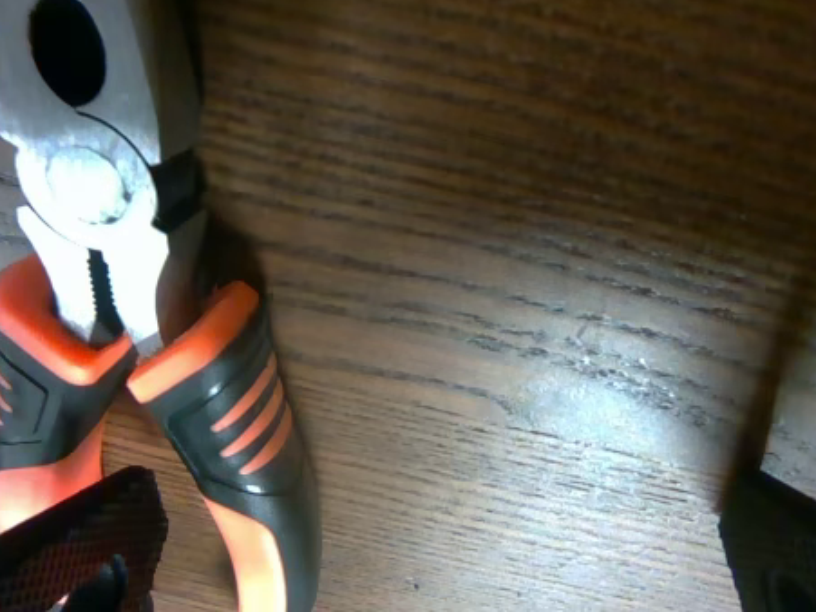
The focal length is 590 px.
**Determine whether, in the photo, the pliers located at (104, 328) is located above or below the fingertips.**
The pliers located at (104, 328) appears above the fingertips in the photo.

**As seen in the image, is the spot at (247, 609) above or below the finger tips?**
In the image, the spot at (247, 609) is below the finger tips.

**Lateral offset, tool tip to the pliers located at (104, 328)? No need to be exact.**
4 cm left, more or less.

